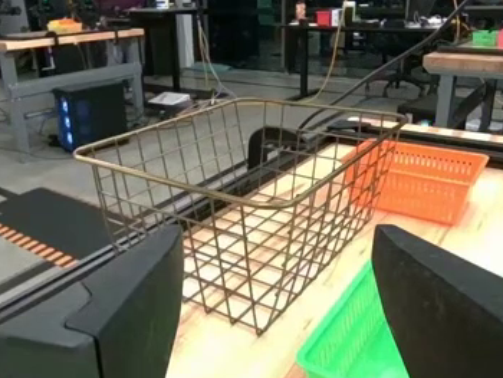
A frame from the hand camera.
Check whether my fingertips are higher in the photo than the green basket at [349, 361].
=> Yes.
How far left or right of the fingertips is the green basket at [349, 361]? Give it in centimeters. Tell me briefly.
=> 6.3 cm to the right, roughly.
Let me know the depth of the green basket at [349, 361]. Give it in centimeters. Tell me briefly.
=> Depth: 31.3 cm.
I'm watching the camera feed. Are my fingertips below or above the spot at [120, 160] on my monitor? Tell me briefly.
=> In the image, the fingertips are below the spot at [120, 160].
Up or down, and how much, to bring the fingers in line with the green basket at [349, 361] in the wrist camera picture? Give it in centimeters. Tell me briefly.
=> Estimate: 17.6 cm down.
